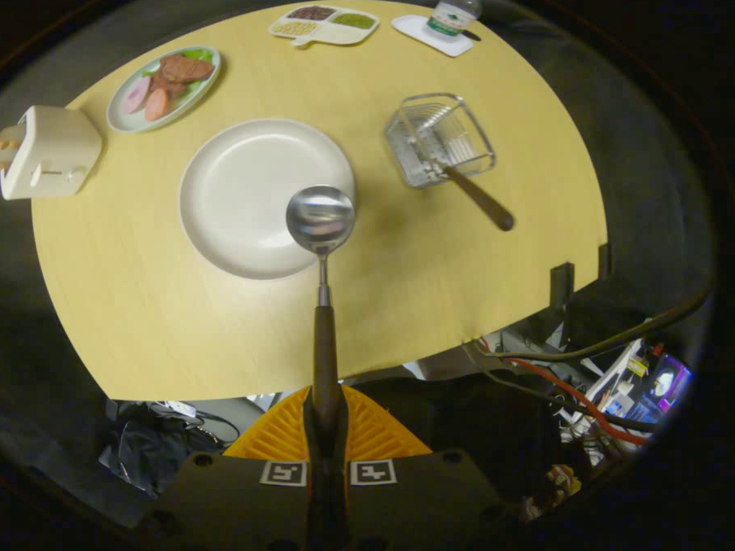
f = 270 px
Q: If you measured from the camera, how much farther would the surface at (190,427) be than the surface at (254,317)?
A: 15.6in
Q: Figure out the depth difference between the surface at (138,413) and the closer surface at (444,308)
A: 9.0in
Q: How far back from the lens is the surface at (441,129)?
A: 11.8in
